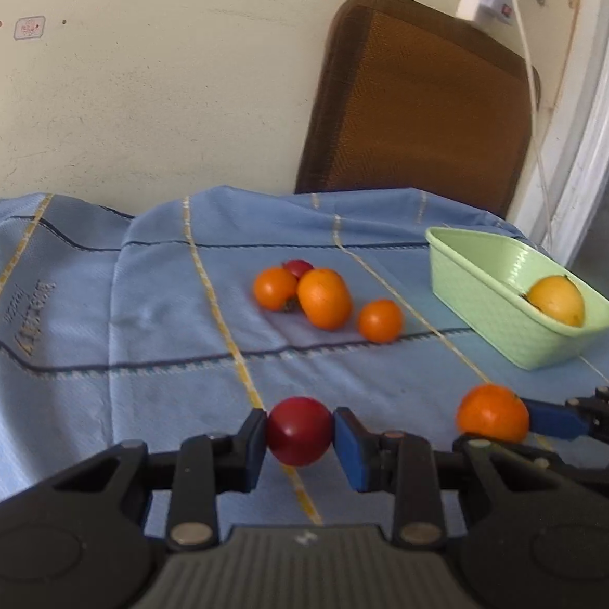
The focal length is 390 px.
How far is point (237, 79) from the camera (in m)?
0.337
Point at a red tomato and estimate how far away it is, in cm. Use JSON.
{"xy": [300, 424], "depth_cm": 13.7}
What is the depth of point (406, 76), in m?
0.366
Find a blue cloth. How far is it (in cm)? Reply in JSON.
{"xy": [103, 344], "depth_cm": 19.9}
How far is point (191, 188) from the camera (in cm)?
39.6
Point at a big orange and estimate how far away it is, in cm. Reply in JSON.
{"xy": [491, 410], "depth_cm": 15.7}
